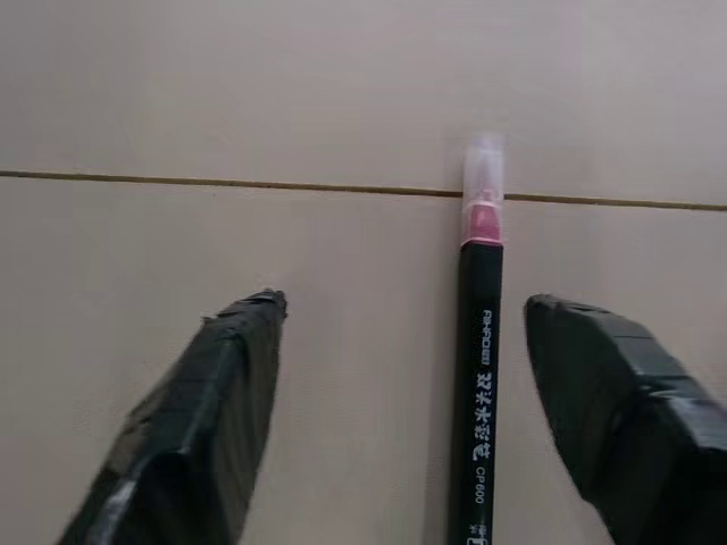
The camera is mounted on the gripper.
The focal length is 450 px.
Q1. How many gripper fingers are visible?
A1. Two gripper fingers are visible.

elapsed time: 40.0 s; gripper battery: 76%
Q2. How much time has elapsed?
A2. The elapsed time is 40.0 s.

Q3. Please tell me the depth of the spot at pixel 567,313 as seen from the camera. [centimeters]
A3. Close to 8.3 cm.

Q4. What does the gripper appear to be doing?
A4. It appears to be lining up to pick up the object lying between its fingers.

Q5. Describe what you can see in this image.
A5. A black pen with a pink section and a clear cap lies on a pale tiled surface, with white lettering along its barrel. Two dark gripper fingers reach in from the lower left and lower right, one on each side of it. A thin brown line between tiles runs across the upper part of the view.

